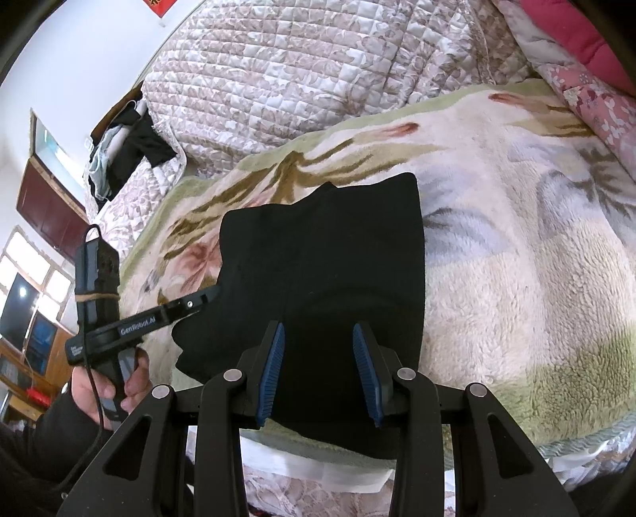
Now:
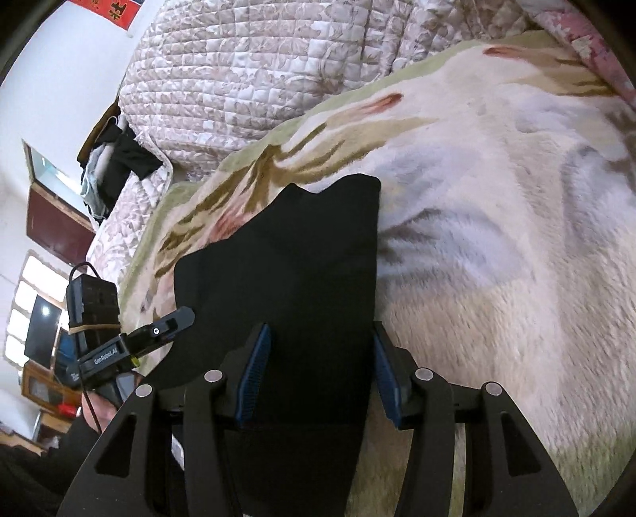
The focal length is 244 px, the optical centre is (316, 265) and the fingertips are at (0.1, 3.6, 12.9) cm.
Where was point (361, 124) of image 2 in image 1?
[387, 143]
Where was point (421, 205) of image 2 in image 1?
[437, 206]
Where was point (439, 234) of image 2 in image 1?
[451, 224]
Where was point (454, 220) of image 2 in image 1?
[462, 215]
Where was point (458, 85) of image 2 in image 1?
[466, 122]
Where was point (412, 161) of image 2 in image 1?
[429, 176]
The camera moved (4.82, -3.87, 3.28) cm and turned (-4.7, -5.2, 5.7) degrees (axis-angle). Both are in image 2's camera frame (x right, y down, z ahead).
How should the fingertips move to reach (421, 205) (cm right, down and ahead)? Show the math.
In image 1: (437, 206)
Lens distortion: too large to triangulate
Depth by eye ~ 13.6 cm
Right of the camera ~ 6.4 cm
Down from the camera ~ -3.7 cm
Offset = (right, down, depth) - fingertips = (6.4, -3.7, 13.6) - (0.1, 3.6, 12.9) = (6.3, -7.3, 0.7) cm
Between the fingers? no
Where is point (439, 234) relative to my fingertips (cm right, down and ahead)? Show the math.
In image 1: (451, 224)
Lens distortion: too large to triangulate
Depth by eye ~ 11.9 cm
Right of the camera ~ 6.6 cm
Down from the camera ~ -1.7 cm
Offset = (right, down, depth) - fingertips = (6.6, -1.7, 11.9) - (0.1, 3.6, 12.9) = (6.5, -5.3, -1.0) cm
Between the fingers? no
